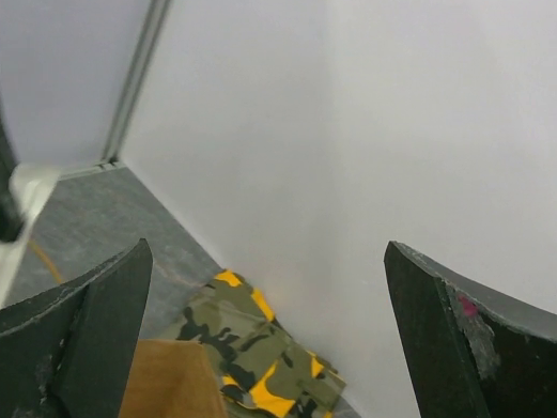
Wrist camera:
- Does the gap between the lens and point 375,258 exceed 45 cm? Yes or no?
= yes
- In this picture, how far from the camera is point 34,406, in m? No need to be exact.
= 0.08
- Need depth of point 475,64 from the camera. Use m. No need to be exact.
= 0.53
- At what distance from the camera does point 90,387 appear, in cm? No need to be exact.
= 10
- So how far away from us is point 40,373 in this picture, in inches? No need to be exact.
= 3
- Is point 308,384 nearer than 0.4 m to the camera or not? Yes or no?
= no
